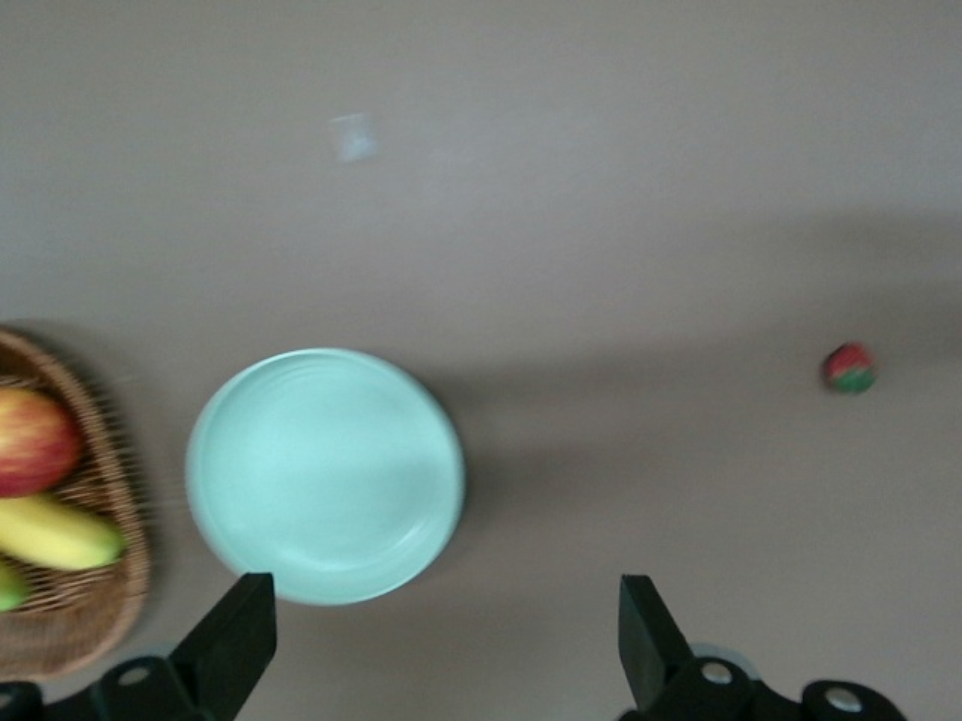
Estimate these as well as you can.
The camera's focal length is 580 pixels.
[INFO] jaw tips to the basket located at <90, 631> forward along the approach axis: 27.0 cm
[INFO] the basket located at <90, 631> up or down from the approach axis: down
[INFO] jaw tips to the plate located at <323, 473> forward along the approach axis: 28.0 cm
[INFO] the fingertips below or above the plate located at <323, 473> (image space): below
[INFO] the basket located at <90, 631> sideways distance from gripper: left by 29.7 cm
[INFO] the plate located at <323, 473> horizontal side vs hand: left
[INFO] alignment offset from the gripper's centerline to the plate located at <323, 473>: left by 11.5 cm, then down by 4.5 cm
